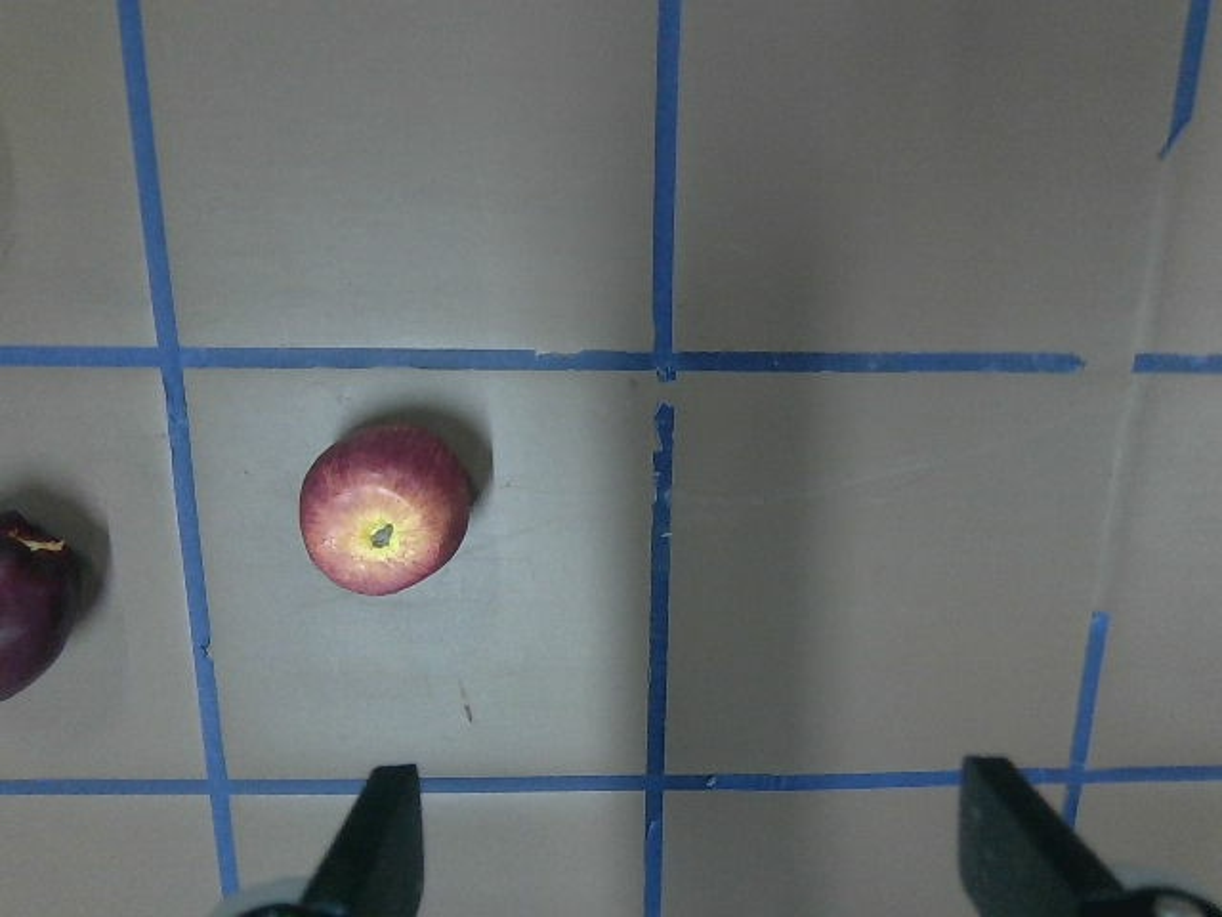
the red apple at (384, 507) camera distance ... 15 inches
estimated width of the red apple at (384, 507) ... 3 inches
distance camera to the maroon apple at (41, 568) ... 16 inches
